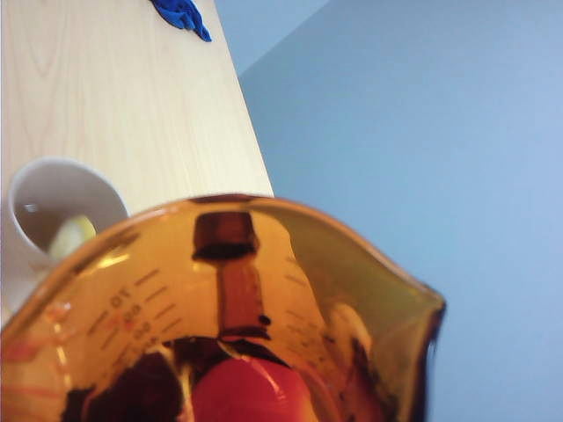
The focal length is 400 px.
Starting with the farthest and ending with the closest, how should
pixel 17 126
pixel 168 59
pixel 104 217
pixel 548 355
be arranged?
pixel 548 355 → pixel 168 59 → pixel 17 126 → pixel 104 217

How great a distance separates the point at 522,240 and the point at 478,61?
28.49 inches

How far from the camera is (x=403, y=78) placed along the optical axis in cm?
176.7

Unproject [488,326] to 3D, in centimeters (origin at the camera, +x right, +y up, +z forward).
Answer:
(69.6, -40.3, 138.6)

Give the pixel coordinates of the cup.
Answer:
(220,264)

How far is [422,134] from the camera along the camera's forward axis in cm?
166.0

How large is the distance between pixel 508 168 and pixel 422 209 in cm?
33.1

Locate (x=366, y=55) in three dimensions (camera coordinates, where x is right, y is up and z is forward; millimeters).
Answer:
(380, 733, 1910)

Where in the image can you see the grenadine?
(251, 392)

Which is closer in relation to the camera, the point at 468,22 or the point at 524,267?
the point at 524,267

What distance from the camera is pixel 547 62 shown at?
4.686 ft

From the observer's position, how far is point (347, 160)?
6.110 ft

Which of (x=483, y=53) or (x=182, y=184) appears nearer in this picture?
(x=182, y=184)

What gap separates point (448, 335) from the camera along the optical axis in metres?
1.460

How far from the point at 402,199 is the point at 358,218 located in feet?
0.700

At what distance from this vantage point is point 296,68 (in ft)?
7.167

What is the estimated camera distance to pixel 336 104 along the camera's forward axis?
196.9 centimetres

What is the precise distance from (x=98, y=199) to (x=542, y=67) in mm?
1638

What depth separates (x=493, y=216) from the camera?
1439 millimetres
